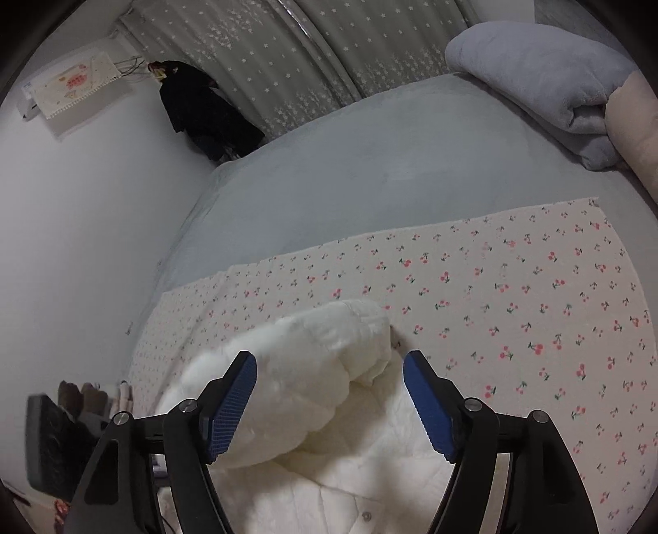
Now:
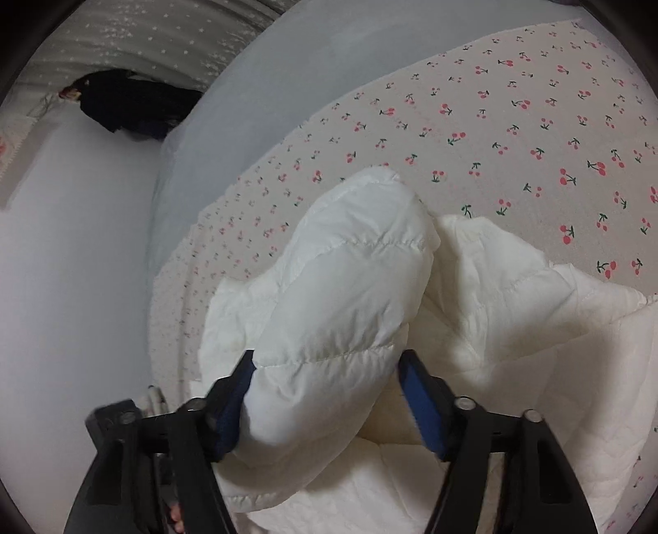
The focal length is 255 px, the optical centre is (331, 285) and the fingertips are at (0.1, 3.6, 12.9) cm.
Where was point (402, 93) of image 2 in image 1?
[422, 249]
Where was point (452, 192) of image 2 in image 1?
[422, 345]
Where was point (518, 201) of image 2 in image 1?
[462, 363]
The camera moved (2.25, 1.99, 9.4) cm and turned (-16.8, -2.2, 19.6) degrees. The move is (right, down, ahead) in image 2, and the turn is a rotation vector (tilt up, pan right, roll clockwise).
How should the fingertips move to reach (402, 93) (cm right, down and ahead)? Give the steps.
In image 1: (422, 249)
Lens distortion: too large to triangulate
Depth by eye: about 20.1 cm
Right of the camera: about 7.4 cm
Down from the camera: about -20.1 cm
From the fingertips = (right, down, depth) - fingertips = (7.4, -20.1, 20.1) - (0.1, 3.6, 12.9) = (7.3, -23.7, 7.2) cm
Would closing now pinch that exact spot? no
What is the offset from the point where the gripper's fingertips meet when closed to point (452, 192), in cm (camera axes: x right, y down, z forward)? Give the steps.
In image 1: (422, 345)
Lens distortion: too large to triangulate
Depth by eye: about 16.6 cm
Right of the camera: about 9.1 cm
Down from the camera: about -7.0 cm
From the fingertips = (right, down, depth) - fingertips = (9.1, -7.0, 16.6) - (0.1, 3.6, 12.9) = (9.0, -10.6, 3.7) cm
Would closing now pinch that exact spot? no
